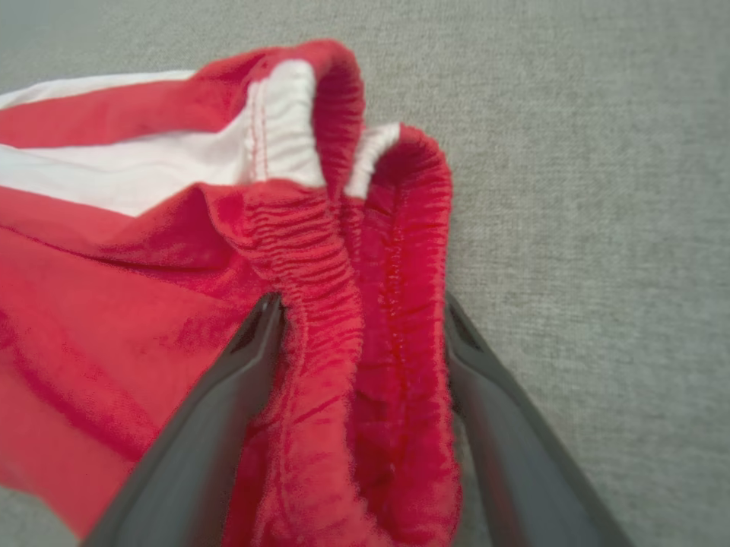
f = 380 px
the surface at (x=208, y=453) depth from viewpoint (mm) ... 63
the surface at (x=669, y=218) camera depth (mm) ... 98
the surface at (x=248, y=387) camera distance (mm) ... 78
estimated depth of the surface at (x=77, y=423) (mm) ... 101
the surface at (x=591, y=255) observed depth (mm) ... 97
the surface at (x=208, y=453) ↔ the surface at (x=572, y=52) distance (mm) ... 157
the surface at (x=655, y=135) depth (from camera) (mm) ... 108
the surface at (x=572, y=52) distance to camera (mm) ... 127
